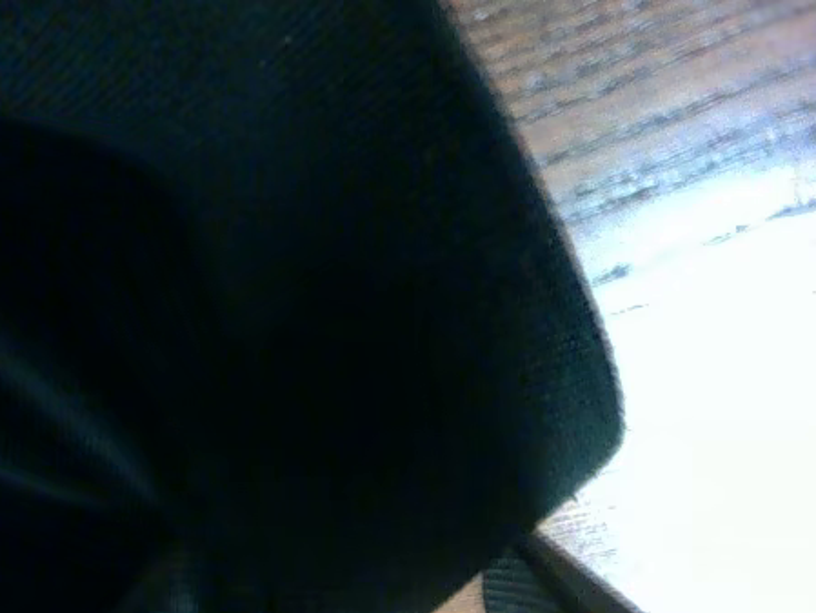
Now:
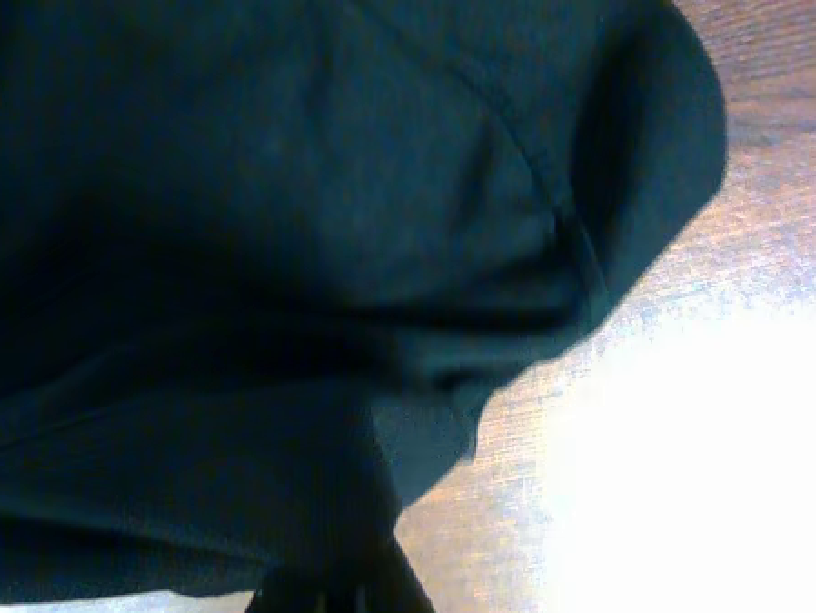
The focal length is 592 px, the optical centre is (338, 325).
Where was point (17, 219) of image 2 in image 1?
out of view
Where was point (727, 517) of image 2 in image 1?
out of view
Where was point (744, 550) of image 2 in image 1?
out of view
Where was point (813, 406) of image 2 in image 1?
out of view
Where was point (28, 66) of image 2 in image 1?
out of view
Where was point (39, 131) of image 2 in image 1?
out of view
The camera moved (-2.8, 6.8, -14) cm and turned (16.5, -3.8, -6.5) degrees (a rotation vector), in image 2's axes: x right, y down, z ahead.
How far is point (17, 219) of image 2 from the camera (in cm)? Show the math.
Same point in image 1: out of view, so can't triangulate
Depth by eye ~ 23.3 cm
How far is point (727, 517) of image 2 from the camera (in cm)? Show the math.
Same point in image 1: out of view, so can't triangulate
Depth by eye ~ 22.5 cm
